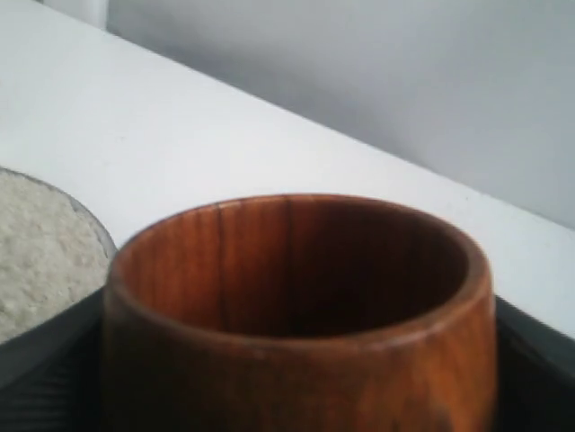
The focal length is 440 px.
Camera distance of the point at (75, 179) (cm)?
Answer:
34.7
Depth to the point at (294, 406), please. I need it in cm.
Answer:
6.1
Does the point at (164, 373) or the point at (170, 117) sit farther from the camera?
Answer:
point at (170, 117)
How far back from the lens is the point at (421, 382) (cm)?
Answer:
6.5
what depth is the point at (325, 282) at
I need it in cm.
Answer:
12.7
